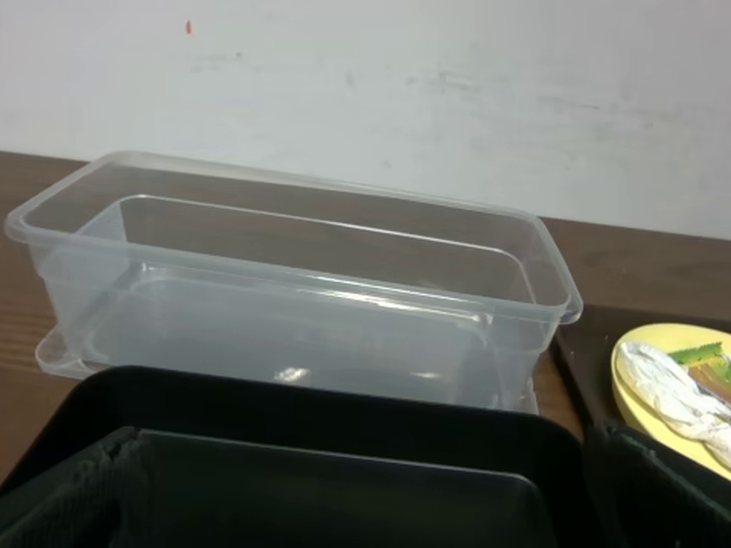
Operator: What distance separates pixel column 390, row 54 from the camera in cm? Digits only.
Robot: 53
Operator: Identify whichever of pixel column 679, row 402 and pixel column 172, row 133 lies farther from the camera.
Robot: pixel column 172, row 133
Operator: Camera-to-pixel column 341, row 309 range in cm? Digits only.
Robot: 26
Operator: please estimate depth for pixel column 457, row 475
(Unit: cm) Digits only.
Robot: 28
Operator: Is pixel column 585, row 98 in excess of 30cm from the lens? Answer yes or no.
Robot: Yes.
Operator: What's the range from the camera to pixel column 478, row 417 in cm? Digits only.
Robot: 27
